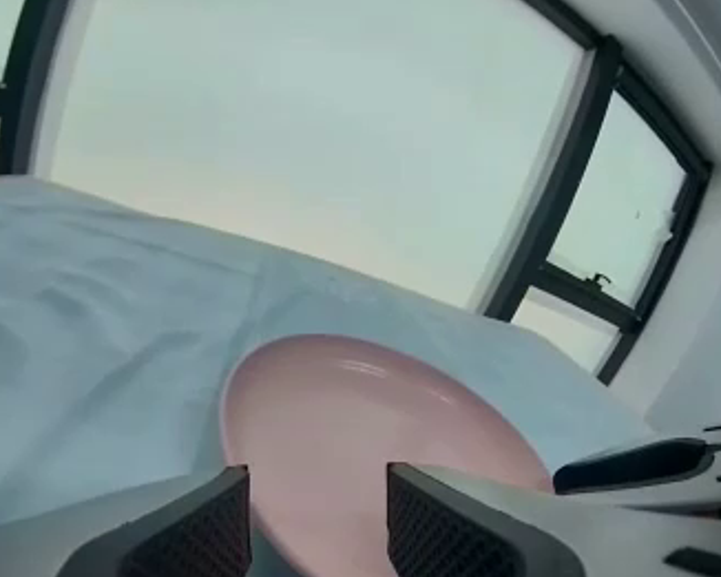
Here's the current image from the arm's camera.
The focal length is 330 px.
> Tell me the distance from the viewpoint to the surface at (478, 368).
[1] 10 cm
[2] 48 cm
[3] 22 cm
2
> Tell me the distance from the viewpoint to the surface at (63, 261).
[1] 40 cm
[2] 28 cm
2
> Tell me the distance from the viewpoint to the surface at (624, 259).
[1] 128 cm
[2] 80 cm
1
